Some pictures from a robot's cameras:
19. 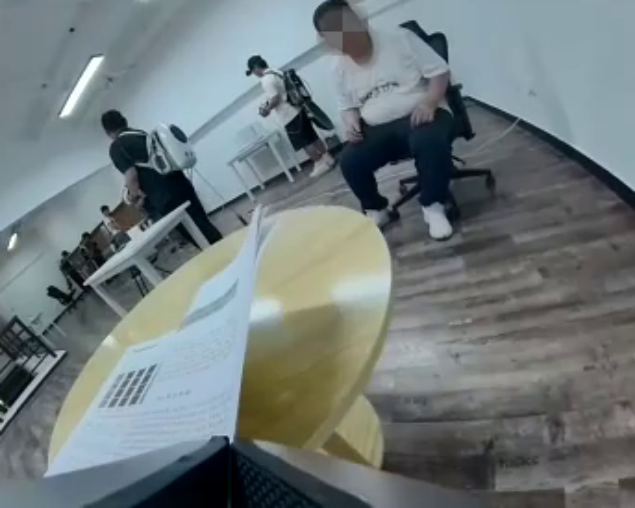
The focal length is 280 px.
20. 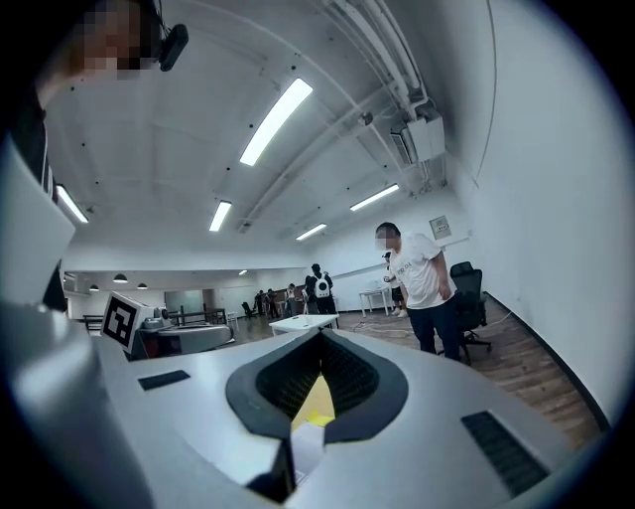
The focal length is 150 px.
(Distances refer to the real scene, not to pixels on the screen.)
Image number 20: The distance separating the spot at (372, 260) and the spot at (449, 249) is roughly 2.31 meters.
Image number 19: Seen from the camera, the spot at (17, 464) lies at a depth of 1.12 meters.
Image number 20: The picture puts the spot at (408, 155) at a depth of 2.07 meters.
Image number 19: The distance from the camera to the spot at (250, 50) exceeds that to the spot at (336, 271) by 3.42 meters.
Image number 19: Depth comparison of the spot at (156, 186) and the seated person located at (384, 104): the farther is the spot at (156, 186).
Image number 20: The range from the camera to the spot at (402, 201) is 4.13 meters.
